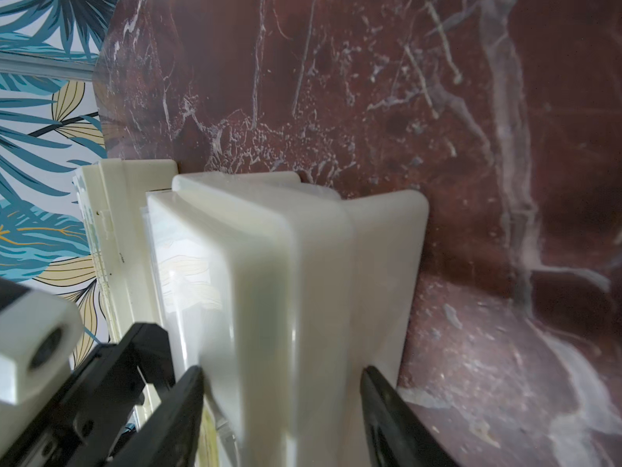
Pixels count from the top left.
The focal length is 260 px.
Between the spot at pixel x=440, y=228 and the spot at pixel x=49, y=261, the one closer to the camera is the spot at pixel x=440, y=228.
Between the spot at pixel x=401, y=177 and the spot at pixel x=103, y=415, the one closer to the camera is the spot at pixel x=401, y=177.
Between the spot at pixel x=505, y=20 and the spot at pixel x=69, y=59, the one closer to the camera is the spot at pixel x=505, y=20.
